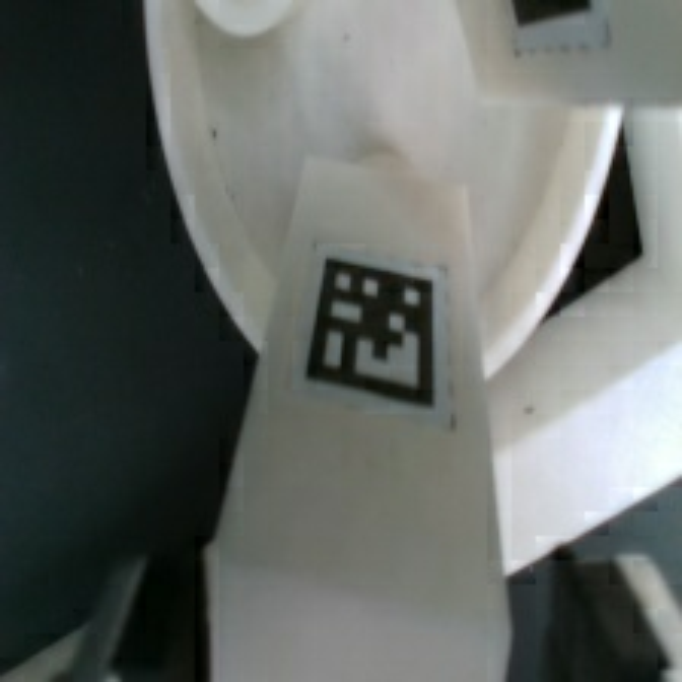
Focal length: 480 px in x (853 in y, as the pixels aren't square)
how far the spot at column 31, row 108 from the spot at column 528, row 275
Report lengths in mm. Digits only.
142
What's the distance from my viewpoint to the spot at column 193, row 488? Report lengths in mm. Digits only.
165
Which object has the greater depth, the spot at column 528, row 275 or the spot at column 449, row 290?
spot at column 528, row 275
What is the Euclidean distance between the spot at column 223, row 287 and the spot at column 187, row 38? Report lengths in mm. Digits only.
33
Which one's further back, the spot at column 223, row 287 or the spot at column 31, row 108?
spot at column 31, row 108
Estimate the camera's range to the spot at column 275, row 95. Report lengths in mm. Digits only.
127
Guess how far the spot at column 187, row 38 is from the lens. Report lengths in mm. Digits only.
111
